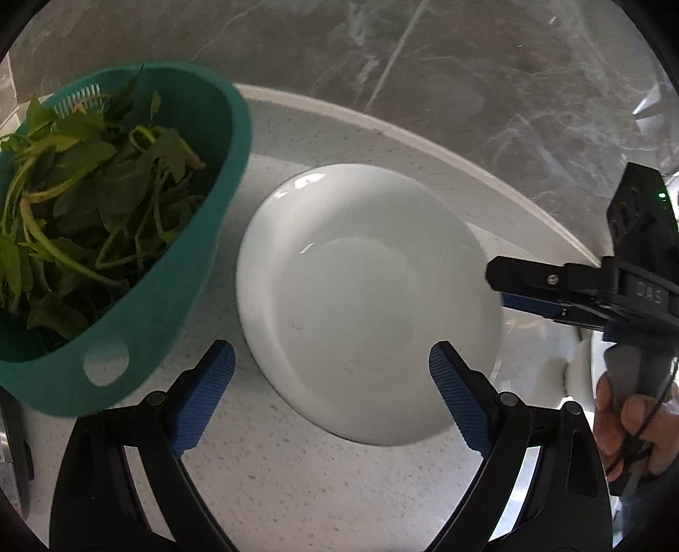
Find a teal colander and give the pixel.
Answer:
[170, 254]

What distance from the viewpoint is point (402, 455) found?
0.488 feet

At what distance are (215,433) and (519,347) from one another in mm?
301

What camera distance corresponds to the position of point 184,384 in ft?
0.24

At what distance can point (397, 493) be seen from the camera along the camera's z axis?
0.432 feet

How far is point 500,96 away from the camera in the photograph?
0.19 meters

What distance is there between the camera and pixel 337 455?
137 millimetres

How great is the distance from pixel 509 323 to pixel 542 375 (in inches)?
3.86

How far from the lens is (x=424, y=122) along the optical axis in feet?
0.81

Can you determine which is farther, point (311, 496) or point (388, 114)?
point (388, 114)

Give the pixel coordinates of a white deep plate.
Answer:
[365,297]

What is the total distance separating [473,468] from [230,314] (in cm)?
23.8

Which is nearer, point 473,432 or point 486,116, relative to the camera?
point 473,432

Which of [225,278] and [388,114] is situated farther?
[388,114]

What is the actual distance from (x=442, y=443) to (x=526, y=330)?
7.20 inches

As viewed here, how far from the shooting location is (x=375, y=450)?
0.15 m

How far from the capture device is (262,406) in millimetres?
140

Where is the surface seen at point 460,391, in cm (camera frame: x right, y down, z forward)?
(4.6, 4.3, 7.9)

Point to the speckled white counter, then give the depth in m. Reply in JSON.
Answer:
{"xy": [296, 488], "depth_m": 0.119}

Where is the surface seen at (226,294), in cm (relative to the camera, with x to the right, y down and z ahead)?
(-7.0, 1.4, 16.4)
